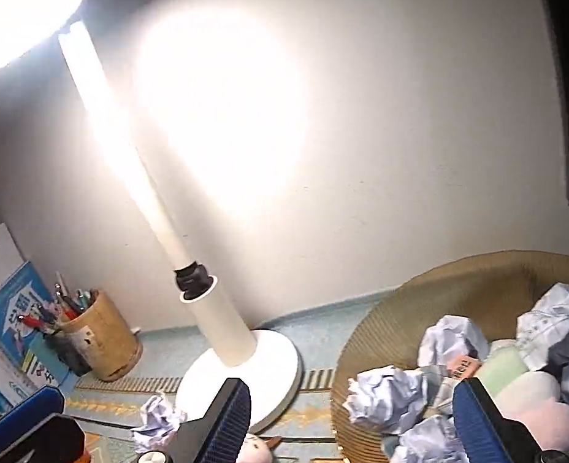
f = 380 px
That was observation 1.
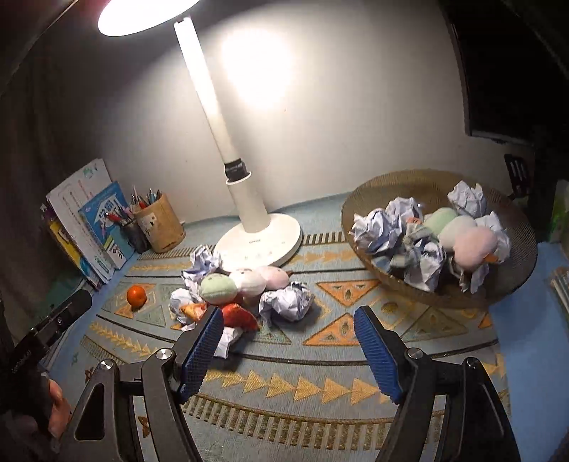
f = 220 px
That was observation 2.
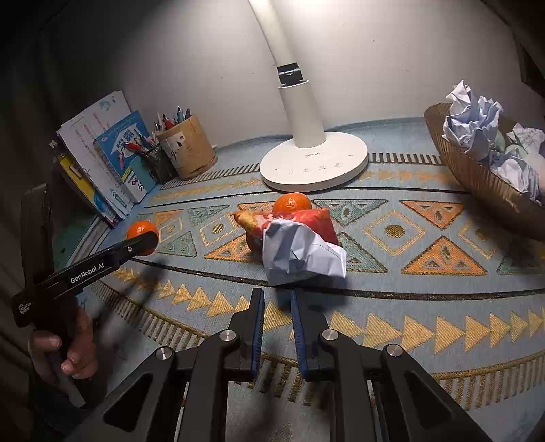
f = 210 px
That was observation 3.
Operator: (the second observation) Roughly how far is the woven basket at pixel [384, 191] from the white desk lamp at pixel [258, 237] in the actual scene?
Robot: 22.7 cm.
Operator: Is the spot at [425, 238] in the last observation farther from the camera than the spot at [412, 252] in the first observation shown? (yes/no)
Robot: No.
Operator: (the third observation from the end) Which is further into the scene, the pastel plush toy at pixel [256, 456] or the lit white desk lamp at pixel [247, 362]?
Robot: The lit white desk lamp.
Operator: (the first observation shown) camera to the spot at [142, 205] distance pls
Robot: 35.3 cm.
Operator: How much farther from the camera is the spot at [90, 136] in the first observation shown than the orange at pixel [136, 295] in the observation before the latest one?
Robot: 10.7 cm.
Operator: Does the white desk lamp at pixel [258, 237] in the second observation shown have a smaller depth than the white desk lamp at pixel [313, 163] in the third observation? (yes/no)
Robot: No.
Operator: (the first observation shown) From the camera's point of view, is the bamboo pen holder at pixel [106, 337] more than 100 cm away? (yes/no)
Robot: No.
